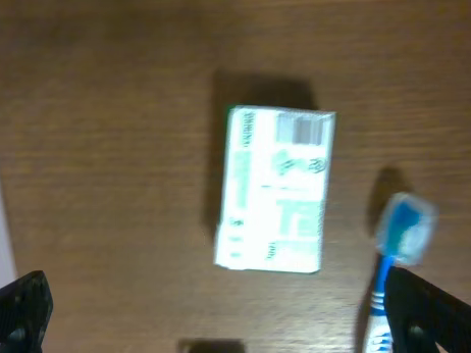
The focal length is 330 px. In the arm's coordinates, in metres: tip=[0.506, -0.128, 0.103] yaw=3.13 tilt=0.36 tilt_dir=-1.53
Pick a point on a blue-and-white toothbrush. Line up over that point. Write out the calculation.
Blue-and-white toothbrush: at (409, 215)
Where the gripper would land: (212, 211)
Error right in the picture ~ 0.108 m
Error up in the picture ~ 0.003 m
Picture right, in the arm's axes = (cos(yaw), sin(yaw)) = (cos(3.13), sin(3.13)) = (-1.000, 0.012)
Picture up, in the arm's axes = (-sin(yaw), cos(yaw)) = (-0.012, -1.000)
Move = error right * picture right + error up * picture up = 0.108 * (-1.000, 0.012) + 0.003 * (-0.012, -1.000) = (-0.108, -0.002) m
Goal = tip + move = (0.506, -0.128) + (-0.108, -0.002) = (0.398, -0.130) m
Length of the move = sqrt((-0.108)**2 + (-0.002)**2) = 0.108 m
Already lined up (within 0.02 m)? 0.108 >= 0.02, so no
